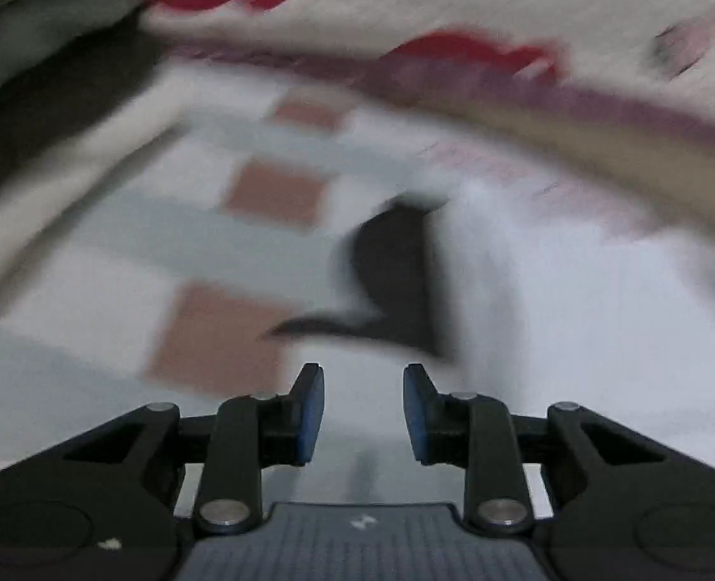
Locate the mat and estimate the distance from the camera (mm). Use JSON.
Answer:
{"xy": [115, 381], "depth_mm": 209}

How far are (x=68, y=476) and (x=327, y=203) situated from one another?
0.294 m

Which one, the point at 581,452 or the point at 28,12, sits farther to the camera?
the point at 28,12

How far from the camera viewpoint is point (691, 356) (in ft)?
1.041

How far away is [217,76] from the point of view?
0.446 m

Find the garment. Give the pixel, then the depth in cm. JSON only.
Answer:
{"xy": [577, 318], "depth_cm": 31.3}

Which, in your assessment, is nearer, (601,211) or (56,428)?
(56,428)

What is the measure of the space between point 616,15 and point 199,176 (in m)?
0.451

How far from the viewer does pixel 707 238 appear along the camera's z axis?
1.603ft

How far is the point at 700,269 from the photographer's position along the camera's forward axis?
0.421 meters

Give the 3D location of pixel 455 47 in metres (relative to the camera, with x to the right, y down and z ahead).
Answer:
(0.103, -0.255, 0.443)

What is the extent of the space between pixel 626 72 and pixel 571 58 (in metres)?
0.071

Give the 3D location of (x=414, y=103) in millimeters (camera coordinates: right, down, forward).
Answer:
(64, -208, 496)

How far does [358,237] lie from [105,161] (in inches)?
7.12

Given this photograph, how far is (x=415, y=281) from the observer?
306 mm

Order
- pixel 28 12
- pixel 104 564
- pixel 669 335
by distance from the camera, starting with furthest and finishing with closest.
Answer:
pixel 669 335
pixel 28 12
pixel 104 564

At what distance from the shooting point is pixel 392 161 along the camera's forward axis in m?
0.403

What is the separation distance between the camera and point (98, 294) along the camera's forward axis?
0.238 m

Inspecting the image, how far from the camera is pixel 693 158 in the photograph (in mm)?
482
